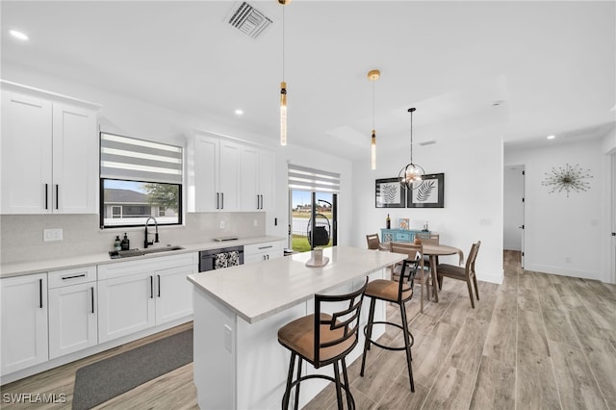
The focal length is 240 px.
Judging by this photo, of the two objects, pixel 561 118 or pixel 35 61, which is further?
pixel 561 118

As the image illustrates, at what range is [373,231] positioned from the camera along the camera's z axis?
239 inches

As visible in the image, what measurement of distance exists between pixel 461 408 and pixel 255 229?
133 inches

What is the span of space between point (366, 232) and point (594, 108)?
170 inches

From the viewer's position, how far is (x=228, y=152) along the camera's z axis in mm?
3525

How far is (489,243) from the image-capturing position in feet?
14.5

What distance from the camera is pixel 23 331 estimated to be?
193cm

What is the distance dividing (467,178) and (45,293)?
6.14 m

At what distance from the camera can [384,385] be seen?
75.6 inches

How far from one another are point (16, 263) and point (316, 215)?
4.44 meters

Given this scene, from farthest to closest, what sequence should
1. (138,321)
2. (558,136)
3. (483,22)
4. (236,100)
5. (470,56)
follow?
(558,136)
(236,100)
(138,321)
(470,56)
(483,22)

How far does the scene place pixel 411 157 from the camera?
5004 millimetres

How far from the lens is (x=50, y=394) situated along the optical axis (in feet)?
5.99

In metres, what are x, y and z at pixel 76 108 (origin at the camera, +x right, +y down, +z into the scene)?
(-2.27, -0.95, 2.33)

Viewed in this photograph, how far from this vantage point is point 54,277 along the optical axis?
6.72 feet

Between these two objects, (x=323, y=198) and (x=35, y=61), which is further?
(x=323, y=198)

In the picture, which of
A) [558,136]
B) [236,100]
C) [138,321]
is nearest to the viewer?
[138,321]

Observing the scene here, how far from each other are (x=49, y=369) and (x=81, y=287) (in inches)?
28.4

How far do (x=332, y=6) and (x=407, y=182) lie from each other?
9.63ft

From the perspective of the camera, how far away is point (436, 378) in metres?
1.99

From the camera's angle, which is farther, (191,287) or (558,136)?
(558,136)

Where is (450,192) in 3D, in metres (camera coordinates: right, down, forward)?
(2.95, -0.25, 4.91)

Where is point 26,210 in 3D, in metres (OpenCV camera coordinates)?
(-2.49, 0.05, 2.10)
